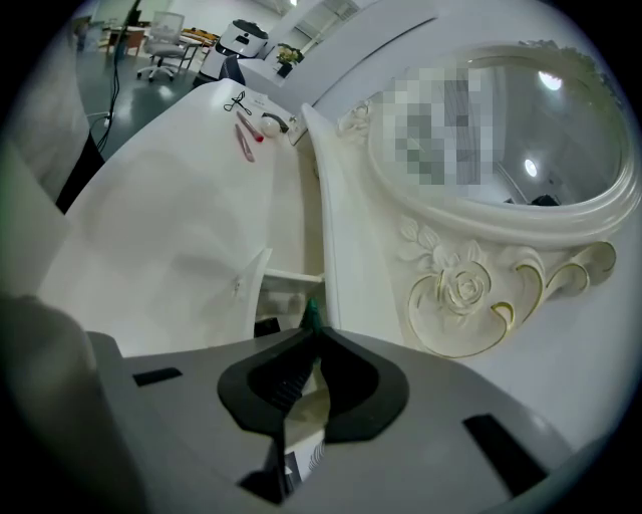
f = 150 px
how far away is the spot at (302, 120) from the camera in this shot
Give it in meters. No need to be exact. The camera is 0.34 m from the spot at (302, 120).
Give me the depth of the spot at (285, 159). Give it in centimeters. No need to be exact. Roughly 32 cm from the viewpoint.
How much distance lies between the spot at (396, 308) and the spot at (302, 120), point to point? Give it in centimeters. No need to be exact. They're about 50 cm apart.
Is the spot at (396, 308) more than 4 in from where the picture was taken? Yes.
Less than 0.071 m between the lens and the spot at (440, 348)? No.
